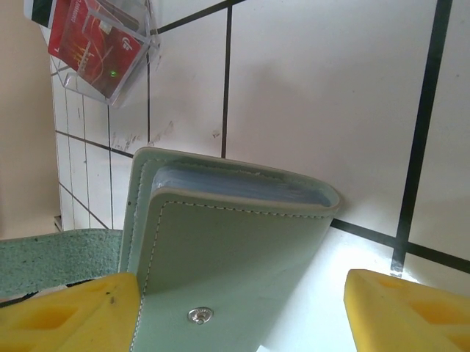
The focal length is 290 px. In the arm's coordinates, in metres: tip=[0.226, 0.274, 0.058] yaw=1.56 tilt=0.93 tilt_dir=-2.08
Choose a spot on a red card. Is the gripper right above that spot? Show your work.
Red card: at (92, 40)
Spot straight below the gripper: (274, 273)
Error right in the image ≈ -0.177 m
Error up in the image ≈ 0.135 m
Image right, in the arm's axes = (cos(yaw), sin(yaw)) = (cos(1.56), sin(1.56)) = (0.011, 1.000)
Image up, in the arm's axes = (-sin(yaw), cos(yaw)) = (-1.000, 0.011)
Move = error right · image right + error up · image up = -0.177 · (0.011, 1.000) + 0.135 · (-1.000, 0.011) = (-0.137, -0.176) m
New position = tip + move = (0.226, 0.274) + (-0.137, -0.176) = (0.089, 0.098) m
Length of the move = √((-0.137)² + (-0.176)²) = 0.223 m
Lined up (within 0.02 m)? 0.223 ≥ 0.02, so no
